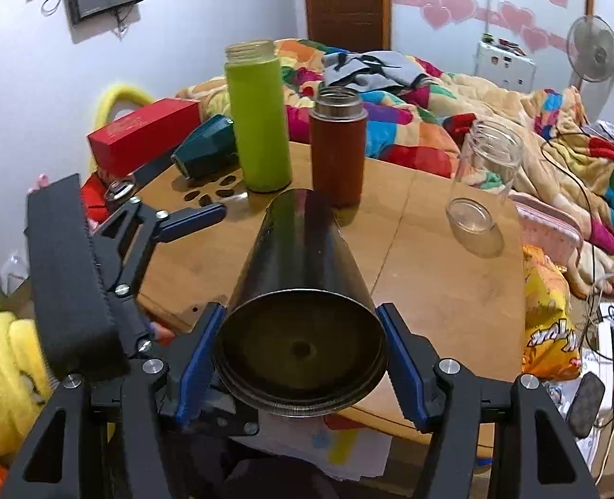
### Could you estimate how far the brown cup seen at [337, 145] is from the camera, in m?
0.277 meters.

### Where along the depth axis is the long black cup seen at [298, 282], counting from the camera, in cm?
9.8 centimeters.

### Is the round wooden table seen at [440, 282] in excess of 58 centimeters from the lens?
No.

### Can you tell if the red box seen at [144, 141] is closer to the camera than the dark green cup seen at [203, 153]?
No.

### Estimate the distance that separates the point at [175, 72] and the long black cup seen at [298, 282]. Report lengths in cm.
185.1 centimeters.

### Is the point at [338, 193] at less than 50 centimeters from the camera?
Yes.

